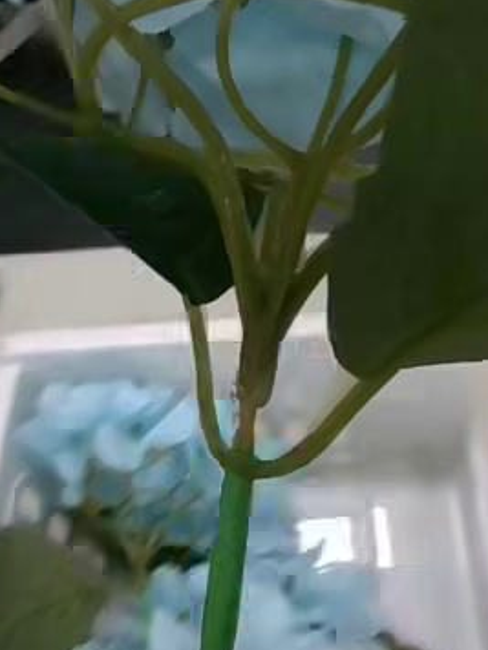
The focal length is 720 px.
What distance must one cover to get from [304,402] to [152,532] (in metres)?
0.12

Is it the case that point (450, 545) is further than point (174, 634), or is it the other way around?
point (450, 545)

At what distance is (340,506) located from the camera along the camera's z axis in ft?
1.43

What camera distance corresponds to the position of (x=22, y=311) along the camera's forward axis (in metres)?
0.57

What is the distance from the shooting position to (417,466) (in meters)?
0.44

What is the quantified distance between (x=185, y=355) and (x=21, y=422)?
0.10m

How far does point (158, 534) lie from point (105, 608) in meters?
0.04

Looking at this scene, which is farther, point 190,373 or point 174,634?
point 190,373

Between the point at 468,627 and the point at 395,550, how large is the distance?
56 millimetres

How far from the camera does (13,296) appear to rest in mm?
579

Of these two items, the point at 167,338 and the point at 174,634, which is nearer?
the point at 174,634

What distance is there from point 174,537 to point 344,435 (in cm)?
14.1

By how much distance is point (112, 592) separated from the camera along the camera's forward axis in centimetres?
33.5

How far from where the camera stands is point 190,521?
0.35m

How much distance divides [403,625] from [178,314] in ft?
0.90

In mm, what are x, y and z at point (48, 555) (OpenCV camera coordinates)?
(-96, 114, 342)

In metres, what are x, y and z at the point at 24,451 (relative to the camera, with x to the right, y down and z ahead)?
(-0.118, 0.069, 0.378)

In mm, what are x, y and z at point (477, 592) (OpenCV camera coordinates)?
(127, 146, 386)

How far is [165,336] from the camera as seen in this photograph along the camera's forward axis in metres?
0.39

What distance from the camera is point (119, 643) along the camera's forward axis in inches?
12.44

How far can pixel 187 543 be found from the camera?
0.35 m
